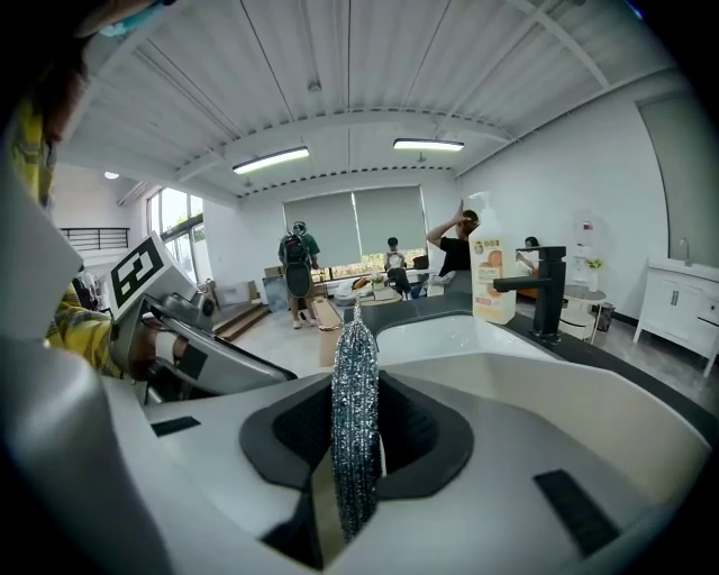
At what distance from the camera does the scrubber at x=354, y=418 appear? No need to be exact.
7 cm.
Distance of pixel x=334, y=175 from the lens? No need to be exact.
333 cm.
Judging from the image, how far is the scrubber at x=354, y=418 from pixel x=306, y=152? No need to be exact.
275 cm.
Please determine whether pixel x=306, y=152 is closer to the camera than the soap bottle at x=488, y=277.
No.
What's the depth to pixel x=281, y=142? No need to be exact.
188 cm.
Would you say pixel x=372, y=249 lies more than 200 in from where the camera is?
No.
